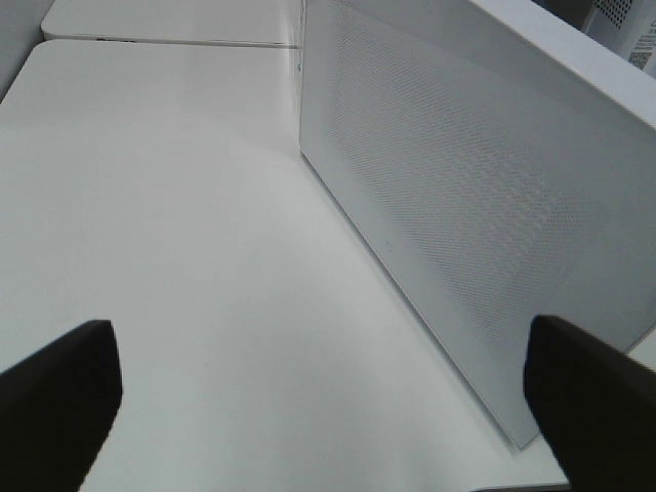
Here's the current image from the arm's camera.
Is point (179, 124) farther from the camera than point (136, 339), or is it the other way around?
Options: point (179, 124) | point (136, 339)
point (179, 124)
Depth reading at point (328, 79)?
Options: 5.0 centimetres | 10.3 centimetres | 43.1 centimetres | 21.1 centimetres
43.1 centimetres
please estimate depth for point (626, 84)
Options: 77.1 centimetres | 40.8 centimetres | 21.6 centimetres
21.6 centimetres
